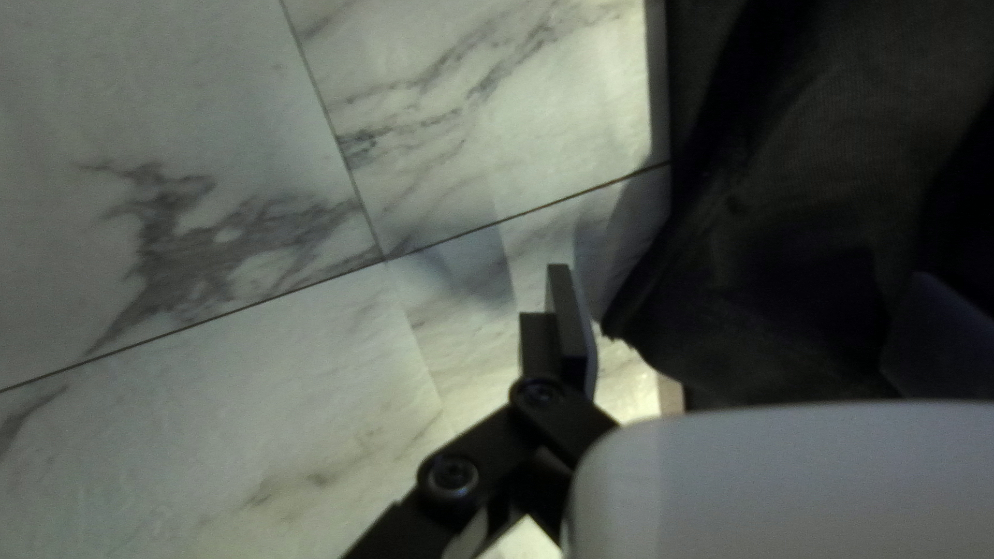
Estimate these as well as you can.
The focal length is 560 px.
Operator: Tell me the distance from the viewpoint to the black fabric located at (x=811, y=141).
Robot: 5.6in.
